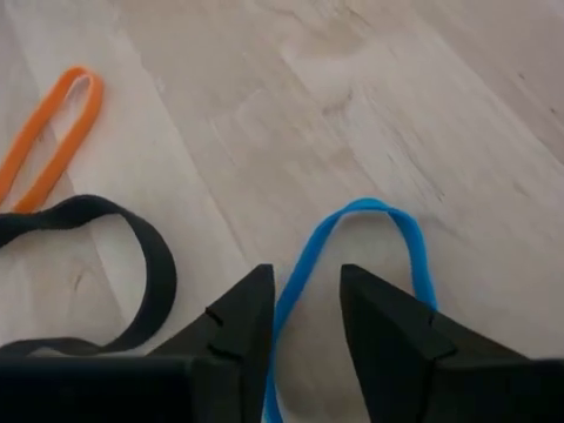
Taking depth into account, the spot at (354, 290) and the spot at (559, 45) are 10.3 cm apart.
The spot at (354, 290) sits 9.1 cm from the camera.
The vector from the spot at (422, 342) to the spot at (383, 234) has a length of 5.5 cm.
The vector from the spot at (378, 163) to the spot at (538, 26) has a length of 6.7 cm.
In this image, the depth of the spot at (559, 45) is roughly 12.0 cm.
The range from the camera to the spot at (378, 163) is 12.2 cm.
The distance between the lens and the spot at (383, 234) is 11.6 cm.
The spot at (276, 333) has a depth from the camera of 11.3 cm.
